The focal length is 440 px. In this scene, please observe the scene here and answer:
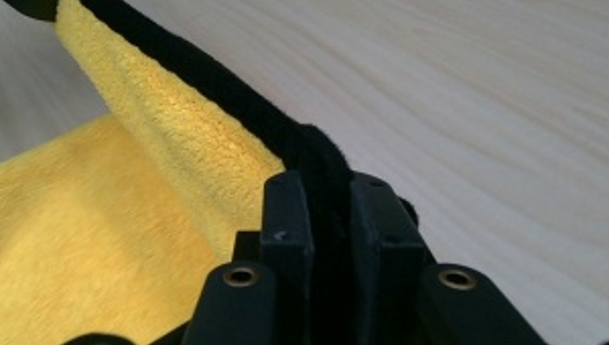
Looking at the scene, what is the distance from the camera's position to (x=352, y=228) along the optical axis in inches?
3.57

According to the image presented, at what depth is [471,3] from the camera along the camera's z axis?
0.272m

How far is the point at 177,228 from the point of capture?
187mm

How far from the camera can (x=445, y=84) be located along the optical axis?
0.232 meters

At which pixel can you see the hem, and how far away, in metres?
(321, 169), 0.098 metres

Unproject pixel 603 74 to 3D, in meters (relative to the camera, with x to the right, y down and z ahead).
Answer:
(0.146, -0.048, 0.224)

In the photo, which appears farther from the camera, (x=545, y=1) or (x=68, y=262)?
(x=545, y=1)

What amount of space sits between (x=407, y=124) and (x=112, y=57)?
0.443ft

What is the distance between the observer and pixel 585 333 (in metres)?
0.151

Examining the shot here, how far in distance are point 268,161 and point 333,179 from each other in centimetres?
1.7

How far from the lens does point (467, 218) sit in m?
0.182

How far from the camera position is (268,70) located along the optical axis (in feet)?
0.837

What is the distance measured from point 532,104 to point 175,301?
18.5 centimetres

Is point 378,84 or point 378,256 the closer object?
point 378,256

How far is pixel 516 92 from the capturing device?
22.3 cm

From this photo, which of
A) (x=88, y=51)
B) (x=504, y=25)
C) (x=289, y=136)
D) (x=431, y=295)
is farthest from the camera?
(x=504, y=25)

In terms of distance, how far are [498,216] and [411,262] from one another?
0.405 feet

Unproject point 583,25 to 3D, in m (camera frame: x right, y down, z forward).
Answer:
(0.152, -0.080, 0.248)
